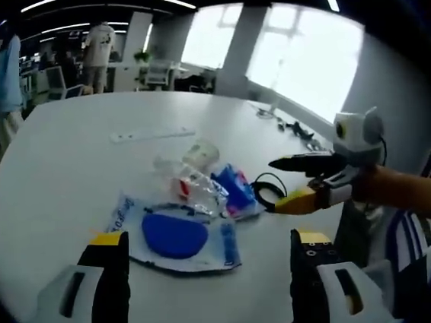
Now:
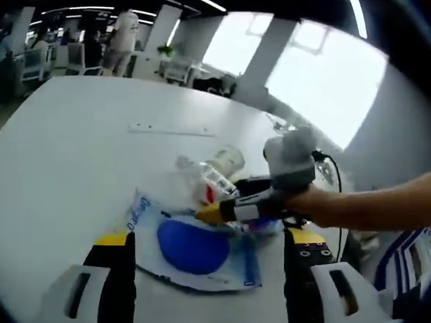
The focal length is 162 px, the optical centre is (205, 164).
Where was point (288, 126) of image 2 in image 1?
[273, 110]
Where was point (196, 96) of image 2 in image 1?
[176, 98]
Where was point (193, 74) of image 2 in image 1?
[173, 74]
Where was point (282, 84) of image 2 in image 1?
[262, 70]
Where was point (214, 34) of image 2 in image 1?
[188, 32]
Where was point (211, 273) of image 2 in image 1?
[192, 257]
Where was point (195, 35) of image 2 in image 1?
[169, 36]
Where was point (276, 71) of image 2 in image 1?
[254, 58]
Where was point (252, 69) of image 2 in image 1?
[230, 60]
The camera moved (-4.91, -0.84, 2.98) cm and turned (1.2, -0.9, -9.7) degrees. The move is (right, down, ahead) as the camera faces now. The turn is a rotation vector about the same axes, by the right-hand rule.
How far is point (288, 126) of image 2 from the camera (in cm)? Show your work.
Match in image 1: (273, 110)
Lens distortion: too large to triangulate
Depth ≈ 144.3 cm
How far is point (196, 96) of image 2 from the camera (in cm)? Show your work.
Match in image 1: (176, 98)
Lens distortion: too large to triangulate
Depth ≈ 89.0 cm
